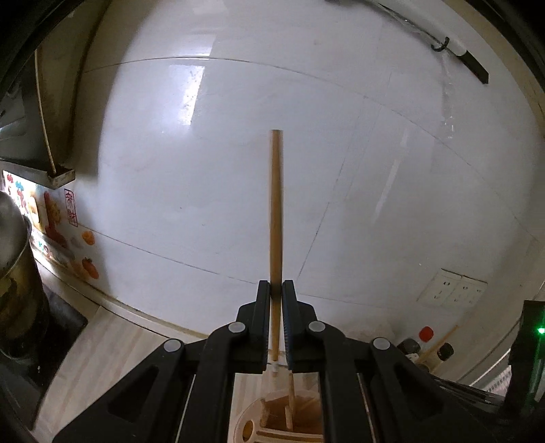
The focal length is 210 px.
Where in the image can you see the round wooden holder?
(245, 423)

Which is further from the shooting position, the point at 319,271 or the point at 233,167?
the point at 319,271

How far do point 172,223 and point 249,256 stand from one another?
0.401ft

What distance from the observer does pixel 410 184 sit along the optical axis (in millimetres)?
231

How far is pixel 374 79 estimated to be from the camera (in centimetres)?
17.6

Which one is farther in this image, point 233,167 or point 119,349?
point 119,349

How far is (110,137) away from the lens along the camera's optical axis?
216 millimetres

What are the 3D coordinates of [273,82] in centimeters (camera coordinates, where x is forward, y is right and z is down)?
(19.0, -0.1, -16.4)

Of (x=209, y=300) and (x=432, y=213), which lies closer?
(x=432, y=213)

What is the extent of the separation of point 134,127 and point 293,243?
275mm

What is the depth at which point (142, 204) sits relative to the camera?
26.5cm

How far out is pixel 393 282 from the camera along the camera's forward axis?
0.302m

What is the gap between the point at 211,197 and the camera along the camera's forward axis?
257mm

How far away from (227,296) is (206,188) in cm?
18.2

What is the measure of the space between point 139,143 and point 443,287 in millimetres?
575

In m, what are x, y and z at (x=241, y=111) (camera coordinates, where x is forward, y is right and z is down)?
(0.208, -0.036, -0.135)

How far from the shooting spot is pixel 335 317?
34.1 centimetres

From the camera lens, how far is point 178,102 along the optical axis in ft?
0.658
